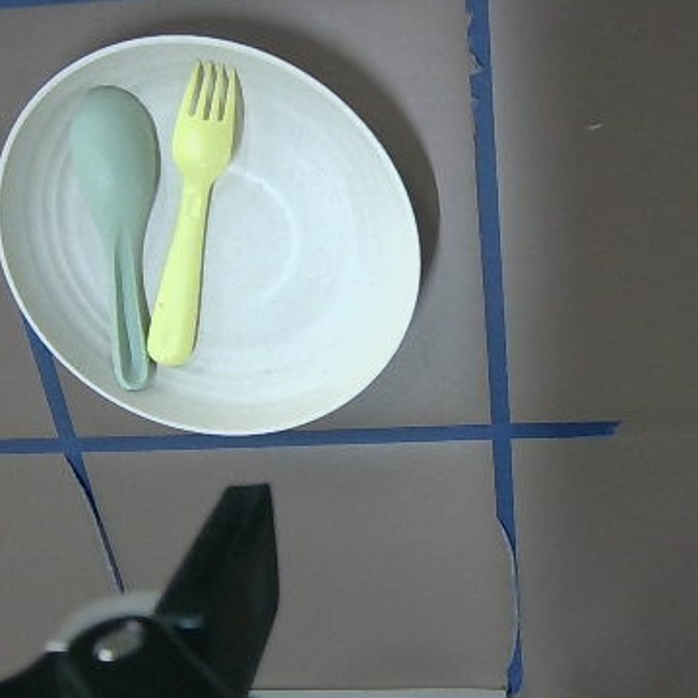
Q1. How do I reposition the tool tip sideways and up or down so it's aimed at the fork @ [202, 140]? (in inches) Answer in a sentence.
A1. Move the gripper 5.6 inches left and 1.9 inches up.

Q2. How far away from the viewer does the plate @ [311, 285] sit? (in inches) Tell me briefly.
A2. Depth: 17.8 inches.

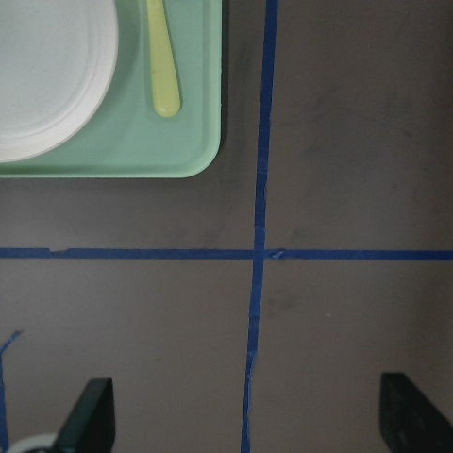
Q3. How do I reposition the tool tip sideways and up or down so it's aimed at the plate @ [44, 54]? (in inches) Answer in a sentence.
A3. Move the gripper 5.8 inches left and 6.9 inches up.

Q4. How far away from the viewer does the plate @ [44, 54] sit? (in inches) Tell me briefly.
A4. Depth: 13.8 inches.

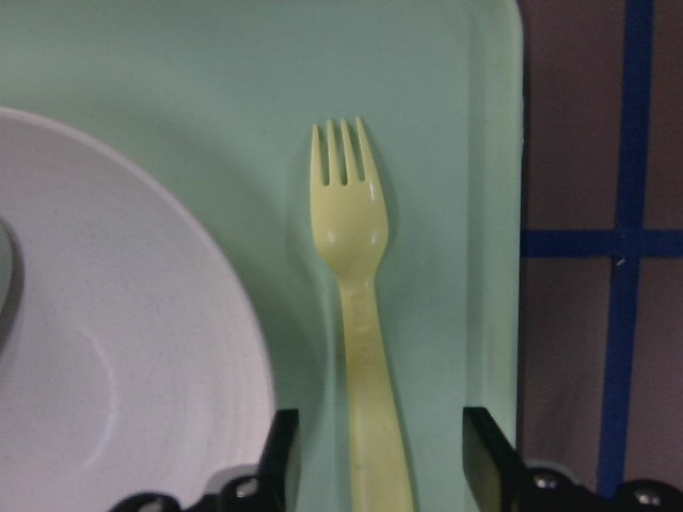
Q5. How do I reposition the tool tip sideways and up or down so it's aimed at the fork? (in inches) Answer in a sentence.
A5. Move the gripper 0.4 inches left and 2.7 inches up.

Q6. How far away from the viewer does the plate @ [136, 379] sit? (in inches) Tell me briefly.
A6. Depth: 7.0 inches.

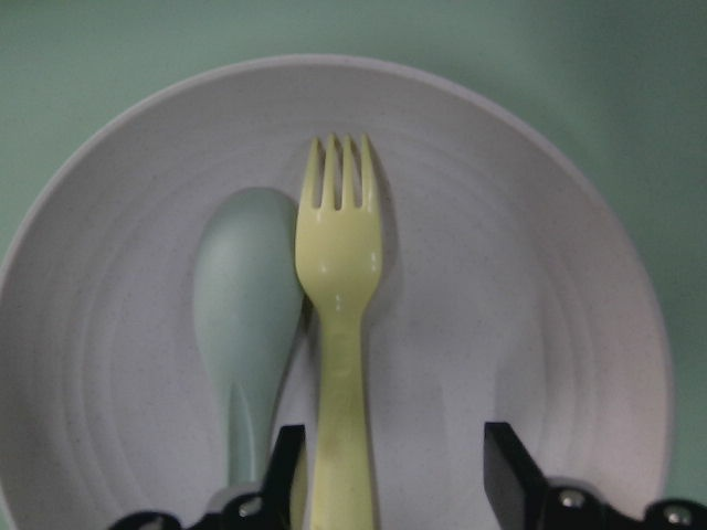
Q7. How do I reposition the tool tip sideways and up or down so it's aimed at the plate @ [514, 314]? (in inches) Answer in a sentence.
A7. Move the gripper 1.5 inches right and 1.7 inches up.

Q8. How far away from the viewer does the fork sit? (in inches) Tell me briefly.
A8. Depth: 6.0 inches.

